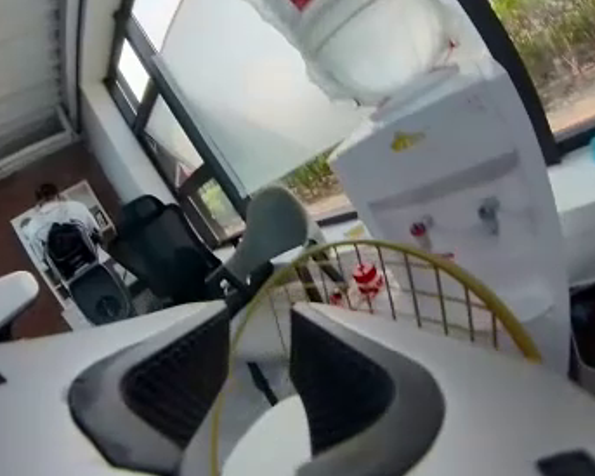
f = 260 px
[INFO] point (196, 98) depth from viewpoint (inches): 57.4
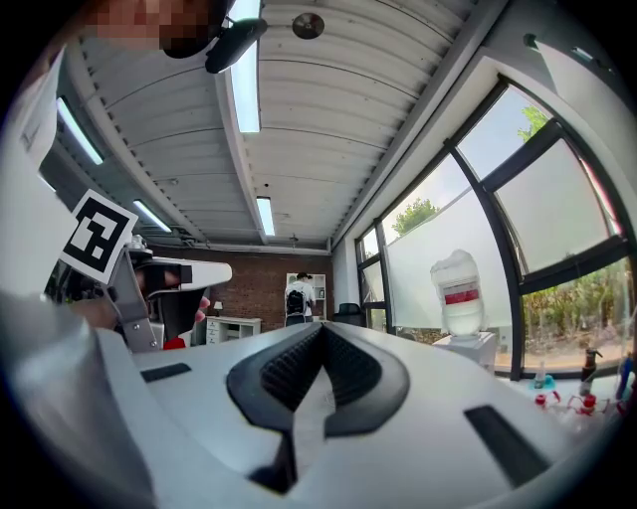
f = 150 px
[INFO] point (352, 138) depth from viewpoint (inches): 57.7
